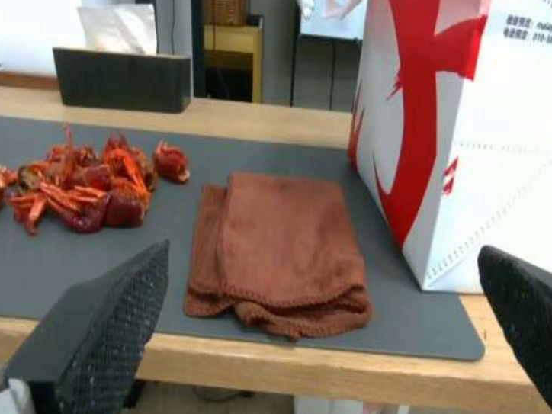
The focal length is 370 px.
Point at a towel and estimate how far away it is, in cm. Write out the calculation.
Pixel: (275, 257)
Edges: (193, 243), (363, 268)
Size in the image = sqrt((363 - 193)**2 + (268 - 243)**2) = 172 px
Actual size ~ 16.0 cm
Depth = focal length * actual size / size in the image = 370 * 16.0 / 172 = 34.4 cm
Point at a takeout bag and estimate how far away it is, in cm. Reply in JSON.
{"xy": [504, 126], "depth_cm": 29.7}
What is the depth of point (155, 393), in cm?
122.3
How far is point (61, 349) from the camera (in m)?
0.074
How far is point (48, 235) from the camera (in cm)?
37.0
